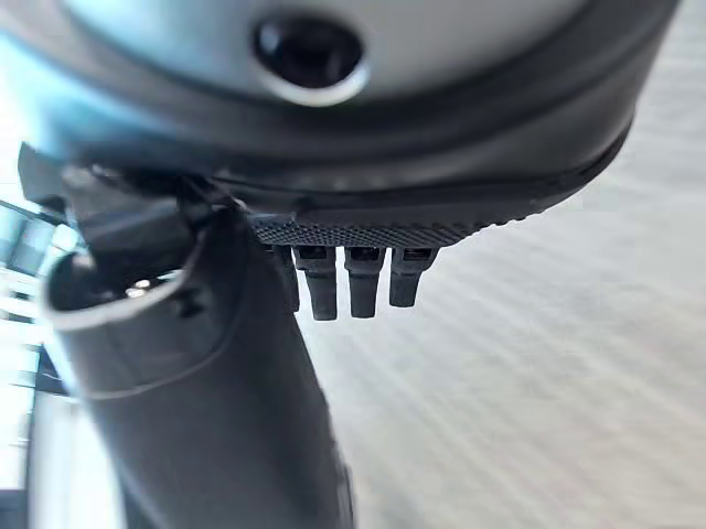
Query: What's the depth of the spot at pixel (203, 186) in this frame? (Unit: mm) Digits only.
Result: 45
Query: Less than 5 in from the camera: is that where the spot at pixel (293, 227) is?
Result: yes
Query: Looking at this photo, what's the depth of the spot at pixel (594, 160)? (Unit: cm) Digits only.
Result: 6.0
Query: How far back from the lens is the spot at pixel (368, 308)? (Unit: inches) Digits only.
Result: 7.6
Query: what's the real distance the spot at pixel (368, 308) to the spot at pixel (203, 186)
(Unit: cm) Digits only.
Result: 15.3
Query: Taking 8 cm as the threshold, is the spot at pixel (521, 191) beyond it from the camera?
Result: no
